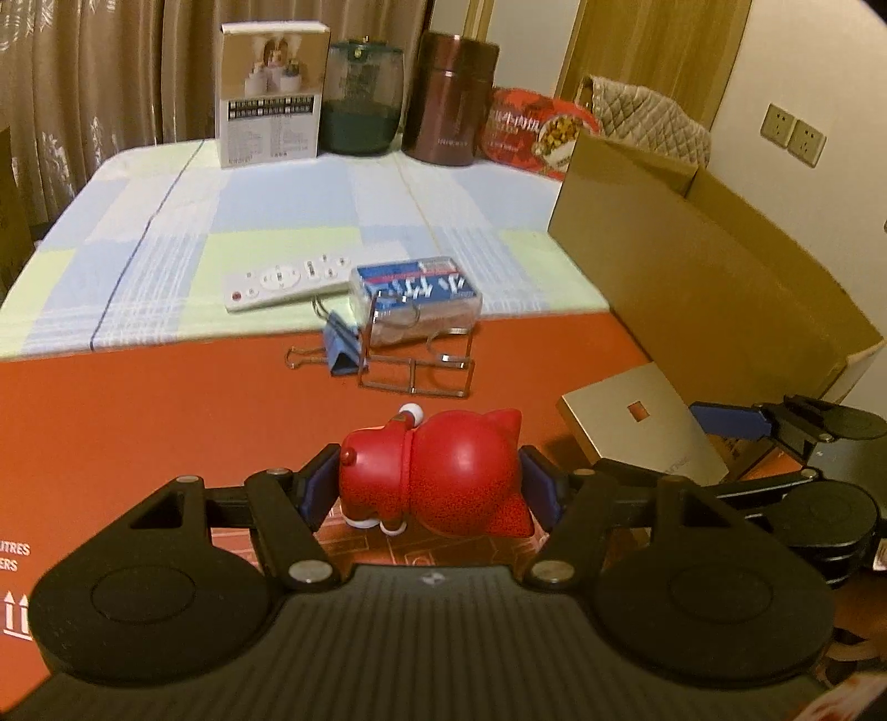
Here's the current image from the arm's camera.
In the camera's frame, with x right, y down, z forward, what is the (x, y, z) position of the red toy in centimetres?
(0.6, 3.6, 12.2)
camera frame is x right, y down, z forward. where is the white remote, in centimetres?
(-7.9, -5.7, 29.5)
